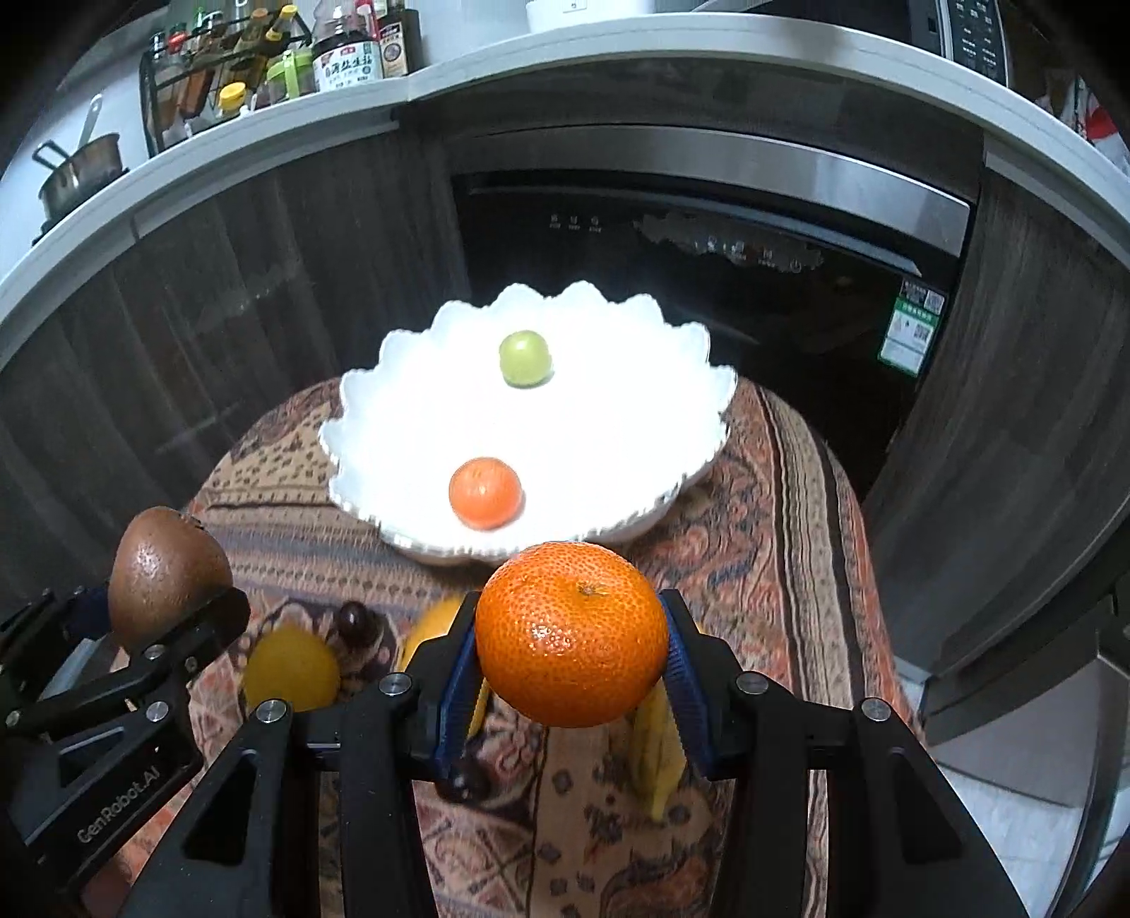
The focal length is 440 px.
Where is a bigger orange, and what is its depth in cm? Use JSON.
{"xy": [571, 626], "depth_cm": 8.7}
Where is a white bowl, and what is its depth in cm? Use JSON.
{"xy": [626, 425], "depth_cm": 32.9}
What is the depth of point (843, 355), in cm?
34.3
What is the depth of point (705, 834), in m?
0.147
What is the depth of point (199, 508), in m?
0.314
